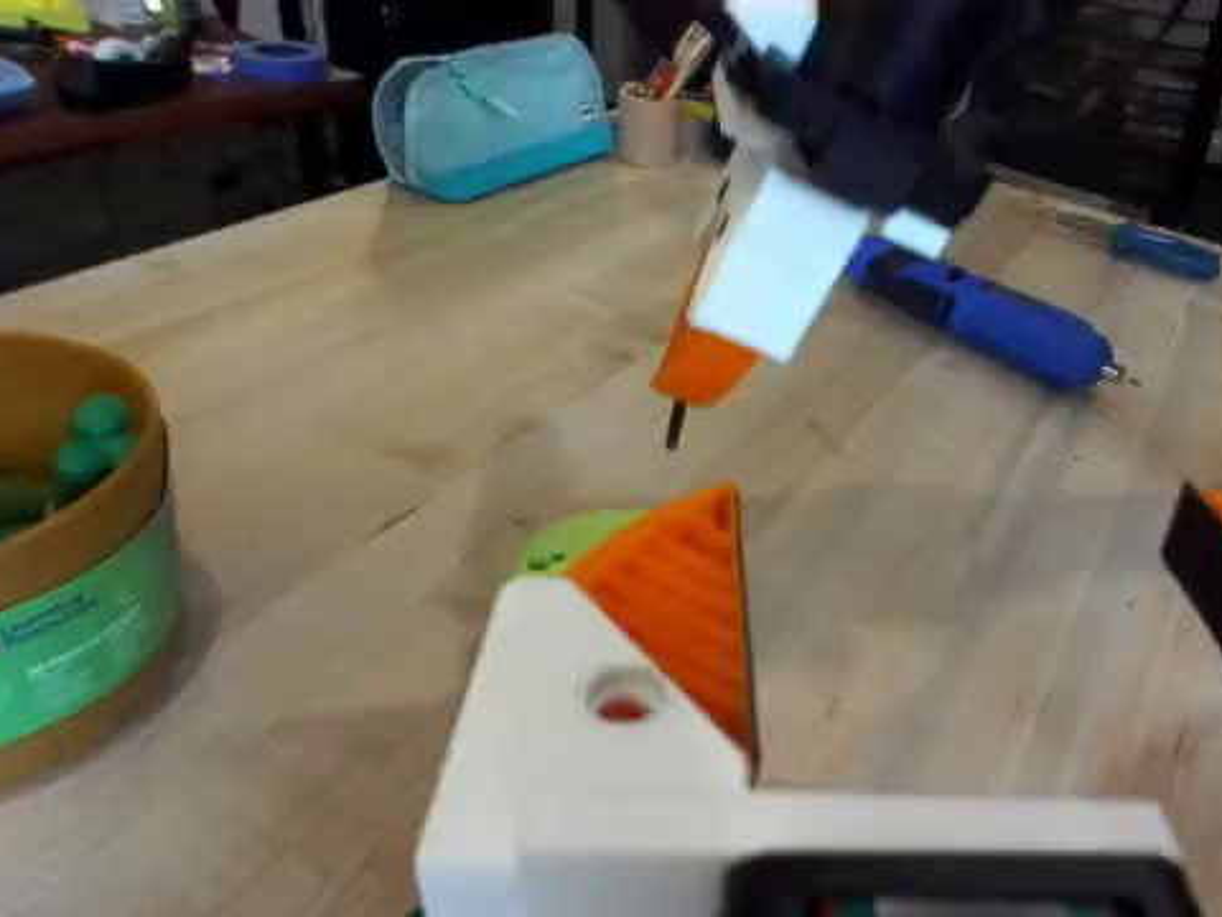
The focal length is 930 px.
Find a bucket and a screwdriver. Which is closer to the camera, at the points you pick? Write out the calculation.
Bucket: pixel (39, 587), depth ≈ 26.3 cm
Screwdriver: pixel (994, 317), depth ≈ 61.3 cm
Compare the depths: 26.3 < 61.3
Closer to the camera: bucket
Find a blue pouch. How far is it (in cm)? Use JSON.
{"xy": [484, 115], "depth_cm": 75.0}
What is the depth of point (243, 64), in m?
1.356
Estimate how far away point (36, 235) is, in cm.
219.3
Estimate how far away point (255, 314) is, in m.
0.558
